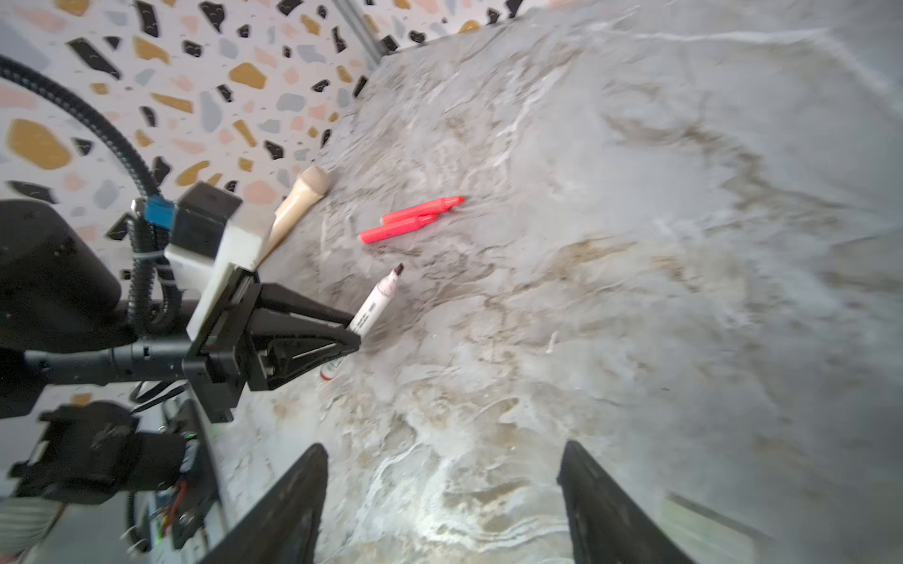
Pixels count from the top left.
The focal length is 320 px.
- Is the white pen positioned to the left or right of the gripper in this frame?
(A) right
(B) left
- B
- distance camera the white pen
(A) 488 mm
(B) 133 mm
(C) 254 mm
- C
